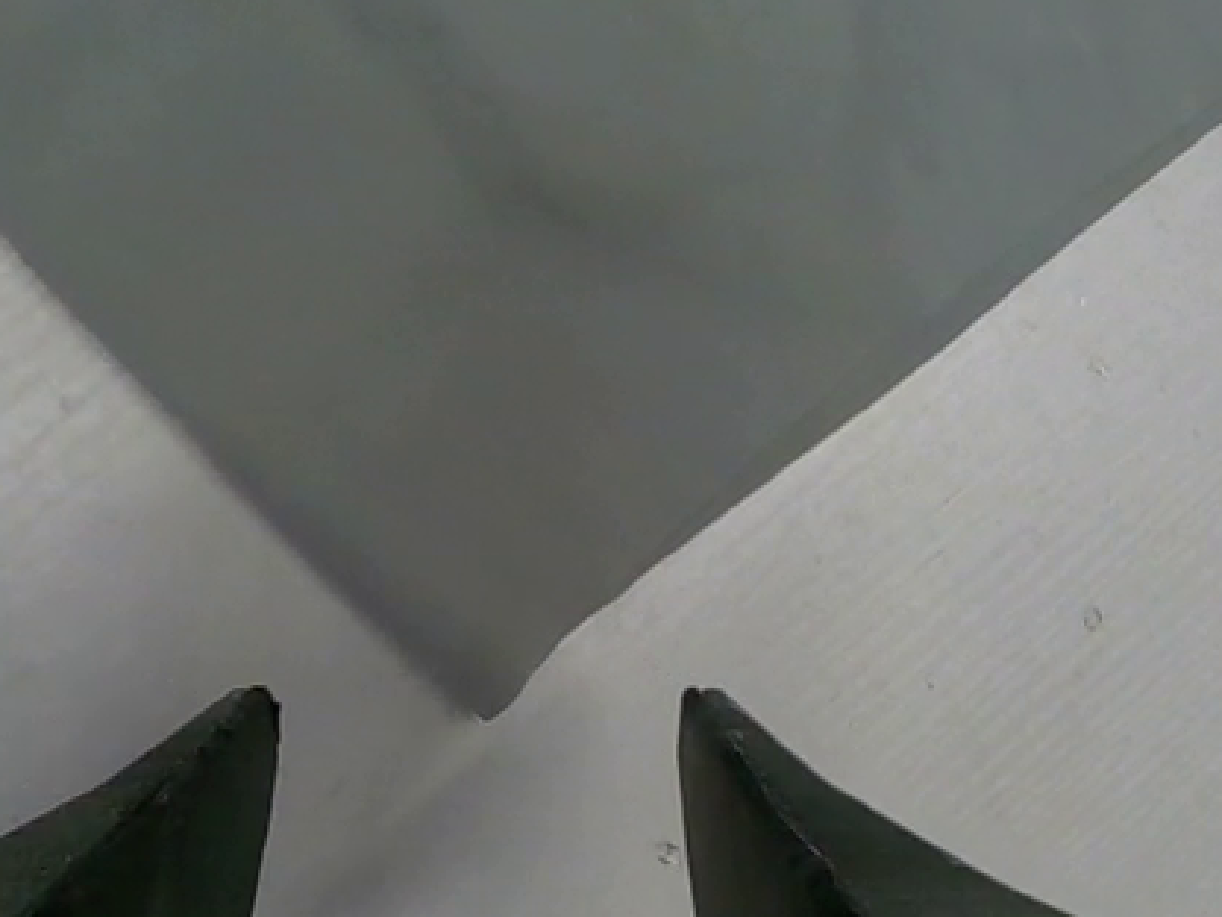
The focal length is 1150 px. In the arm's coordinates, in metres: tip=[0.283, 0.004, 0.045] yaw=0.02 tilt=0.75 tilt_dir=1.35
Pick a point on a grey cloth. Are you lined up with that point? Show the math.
Grey cloth: pixel (509, 163)
Going straight down, the gripper lands at: (439, 641)
Offset right in the picture ≈ 0.011 m
Offset up in the picture ≈ 0.076 m
Picture right, in the arm's axes = (cos(yaw), sin(yaw)) = (cos(0.02), sin(0.02)) = (1.000, 0.020)
Picture up, in the arm's axes = (-sin(yaw), cos(yaw)) = (-0.020, 1.000)
Move = offset right · picture right + offset up · picture up = 0.011 · (1.000, 0.020) + 0.076 · (-0.020, 1.000) = (0.009, 0.076) m
New position = tip + move = (0.283, 0.004) + (0.009, 0.076) = (0.292, 0.080) m
Distance to move = √(0.009² + 0.076²) = 0.077 m
Lined up (within 0.02 m)? 0.077 ≥ 0.02, so no
